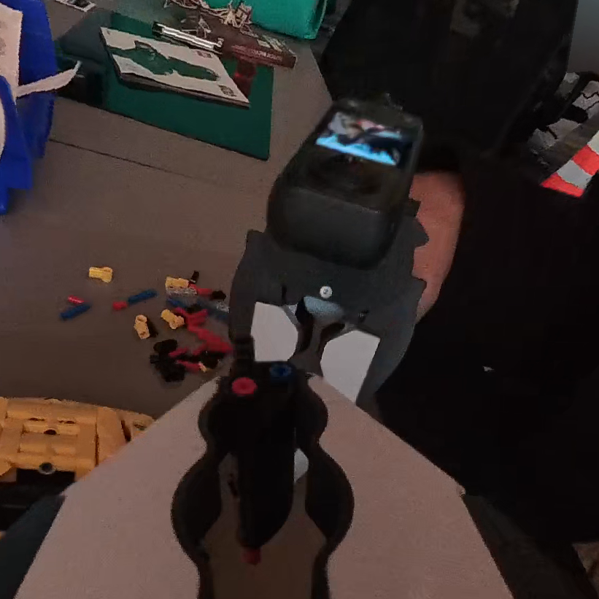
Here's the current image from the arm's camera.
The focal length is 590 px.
Weighing the spot at (47,276) against the spot at (243,169) for camera distance, the nearer is the spot at (47,276).
From the lens, the spot at (371,374) is about 29cm away.
The image puts the spot at (55,207) at a depth of 50cm.
From the viewpoint of this photo, the spot at (226,84) is 92cm away.
The spot at (152,344) appears at a camera distance of 40cm.
The spot at (555,271) appears at a camera distance of 40cm.
The spot at (226,84) and the spot at (371,374) sit about 72cm from each other.
